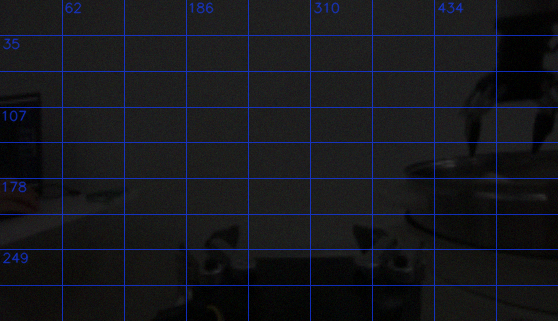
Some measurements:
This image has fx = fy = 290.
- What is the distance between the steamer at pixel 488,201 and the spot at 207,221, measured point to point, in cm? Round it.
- Approx. 62 centimeters
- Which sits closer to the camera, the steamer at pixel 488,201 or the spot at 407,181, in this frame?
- The steamer at pixel 488,201
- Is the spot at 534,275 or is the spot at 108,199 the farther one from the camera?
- The spot at 108,199
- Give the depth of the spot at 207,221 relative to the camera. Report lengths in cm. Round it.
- Approx. 75 centimeters
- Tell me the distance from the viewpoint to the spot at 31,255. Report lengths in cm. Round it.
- Approx. 80 centimeters
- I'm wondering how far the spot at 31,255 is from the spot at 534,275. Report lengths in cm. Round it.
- Approx. 110 centimeters
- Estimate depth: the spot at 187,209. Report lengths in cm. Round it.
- Approx. 75 centimeters
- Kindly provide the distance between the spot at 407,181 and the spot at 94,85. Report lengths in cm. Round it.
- Approx. 78 centimeters
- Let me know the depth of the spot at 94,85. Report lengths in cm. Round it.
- Approx. 73 centimeters
